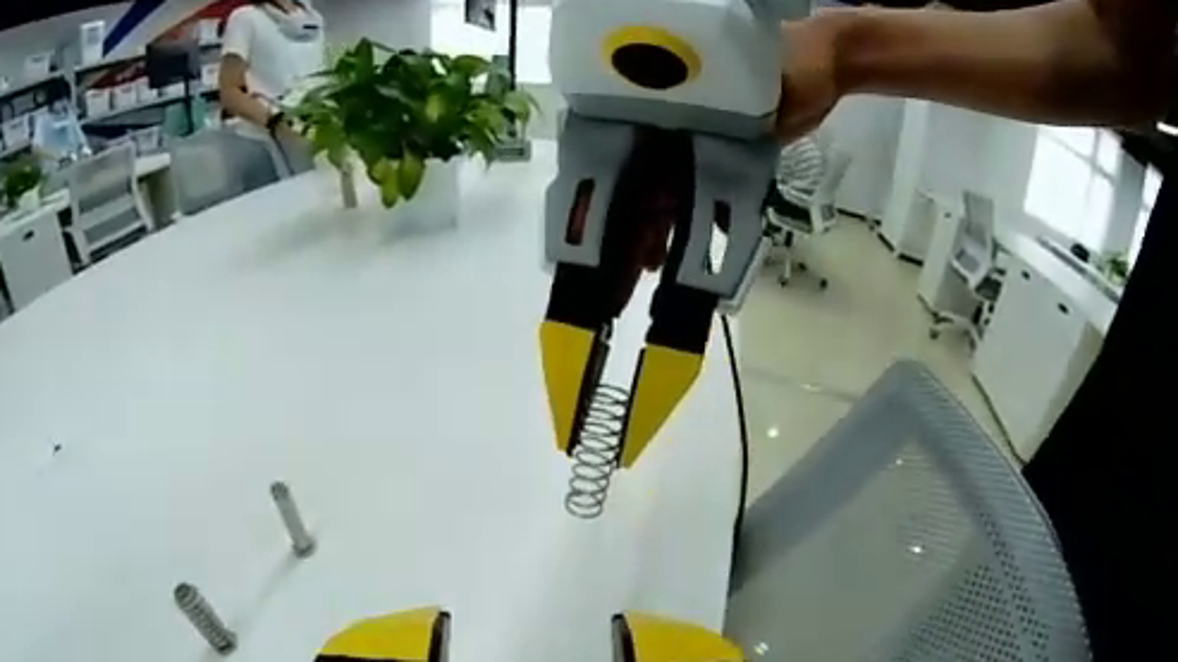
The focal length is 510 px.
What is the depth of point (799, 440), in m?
1.667
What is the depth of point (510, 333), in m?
0.528
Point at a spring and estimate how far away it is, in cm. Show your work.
Location: (596, 455)
Endpoints: (577, 514), (619, 387)
Span in the image = sqrt((619 - 577)^2 + (514 - 387)^2) = 134 px
Actual span ≈ 5.1 cm
Depth = focal length * actual span / span in the image = 510 * 5.1 / 134 = 19.4 cm
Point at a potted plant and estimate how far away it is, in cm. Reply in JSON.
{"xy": [395, 111], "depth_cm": 64.3}
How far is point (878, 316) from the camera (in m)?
2.614
